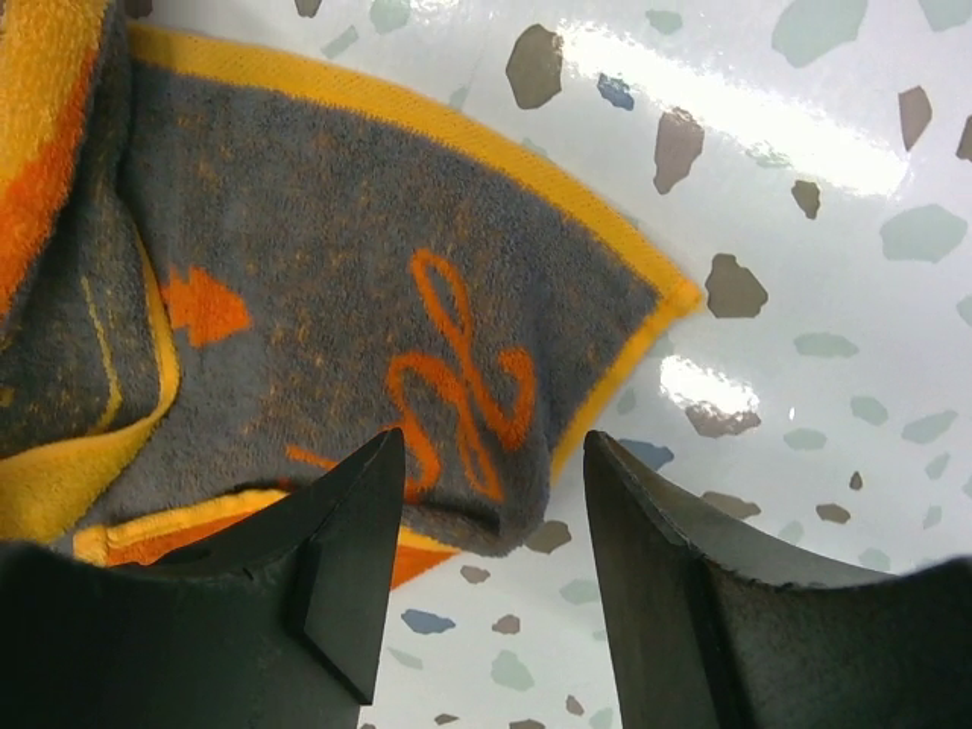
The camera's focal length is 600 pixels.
> The towel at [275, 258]: still ahead of the fingertips after they advance 3cm in the direction they face? (Y/N)
Y.
> Does the towel lie on the left-hand or right-hand side of the gripper?
Left.
